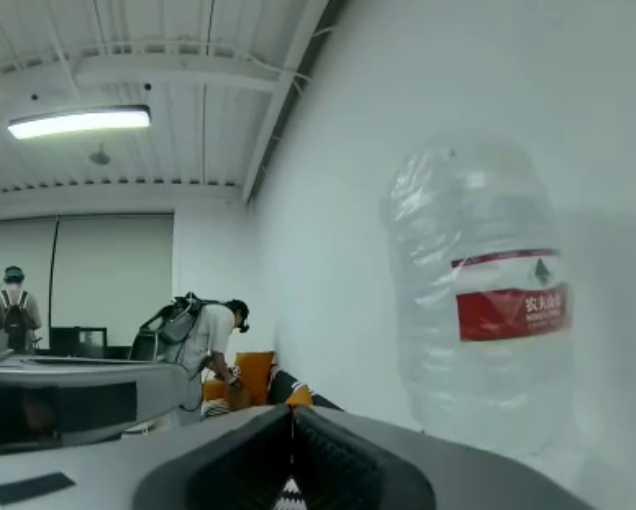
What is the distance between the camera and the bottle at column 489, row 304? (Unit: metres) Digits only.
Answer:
0.254
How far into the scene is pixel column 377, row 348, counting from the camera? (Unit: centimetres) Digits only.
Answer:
86.5
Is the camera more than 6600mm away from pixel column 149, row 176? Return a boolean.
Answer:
false
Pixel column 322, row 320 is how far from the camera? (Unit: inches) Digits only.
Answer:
51.8
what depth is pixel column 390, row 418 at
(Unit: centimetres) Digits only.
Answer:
74.7
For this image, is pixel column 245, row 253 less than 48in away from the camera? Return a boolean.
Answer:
false
